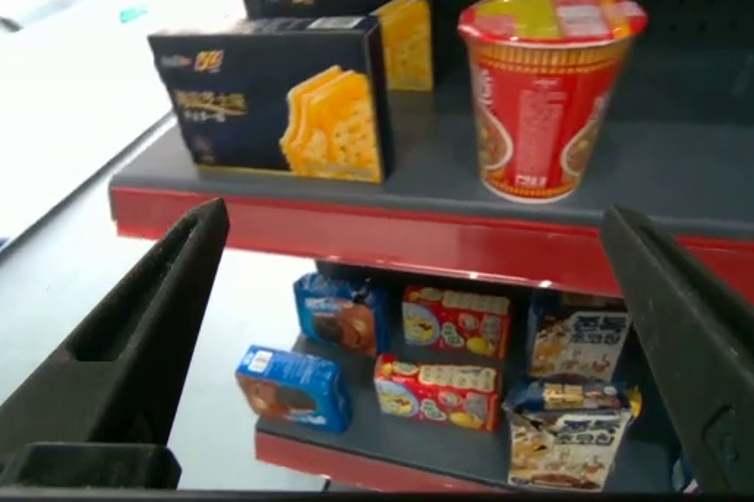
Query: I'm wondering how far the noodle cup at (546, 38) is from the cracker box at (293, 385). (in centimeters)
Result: ~44.9 cm
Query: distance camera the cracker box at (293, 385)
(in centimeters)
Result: ~54.3 cm
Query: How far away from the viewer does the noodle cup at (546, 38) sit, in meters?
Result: ~0.213 m
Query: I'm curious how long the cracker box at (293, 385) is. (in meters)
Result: ~0.136 m
